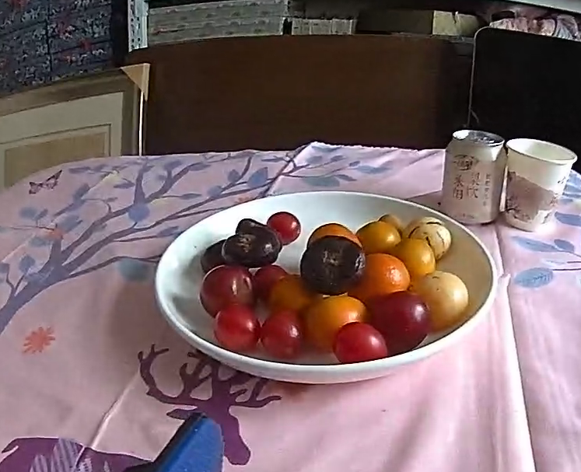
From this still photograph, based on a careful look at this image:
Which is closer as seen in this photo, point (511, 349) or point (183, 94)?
point (511, 349)

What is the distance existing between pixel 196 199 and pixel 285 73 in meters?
0.751

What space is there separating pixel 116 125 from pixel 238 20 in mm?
432

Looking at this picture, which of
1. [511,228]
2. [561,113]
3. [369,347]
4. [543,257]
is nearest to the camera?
[369,347]

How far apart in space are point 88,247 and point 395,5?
1138mm

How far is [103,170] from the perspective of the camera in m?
0.676

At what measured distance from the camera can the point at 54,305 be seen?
38.5cm

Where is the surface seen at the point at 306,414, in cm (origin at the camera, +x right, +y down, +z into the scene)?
(0.6, 10.4, 26.7)

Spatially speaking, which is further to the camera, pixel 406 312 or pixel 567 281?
pixel 567 281

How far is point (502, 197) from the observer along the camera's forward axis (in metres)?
0.478

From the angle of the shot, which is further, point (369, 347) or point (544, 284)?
point (544, 284)

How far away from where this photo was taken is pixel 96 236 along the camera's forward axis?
496 mm

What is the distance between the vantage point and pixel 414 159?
2.128 feet

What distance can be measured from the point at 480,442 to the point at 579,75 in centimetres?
111.5

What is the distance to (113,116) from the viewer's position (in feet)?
4.117

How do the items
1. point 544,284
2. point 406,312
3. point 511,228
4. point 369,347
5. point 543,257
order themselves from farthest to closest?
point 511,228, point 543,257, point 544,284, point 406,312, point 369,347

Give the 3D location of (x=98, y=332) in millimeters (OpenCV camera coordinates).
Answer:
(-153, 69, 349)

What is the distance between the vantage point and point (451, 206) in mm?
483

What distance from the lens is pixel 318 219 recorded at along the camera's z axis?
466 mm

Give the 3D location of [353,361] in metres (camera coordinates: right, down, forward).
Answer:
(0.034, 0.070, 0.263)

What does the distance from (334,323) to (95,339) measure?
0.623 feet

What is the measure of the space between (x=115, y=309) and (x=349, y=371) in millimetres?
218

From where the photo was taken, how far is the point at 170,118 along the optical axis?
129.0 centimetres
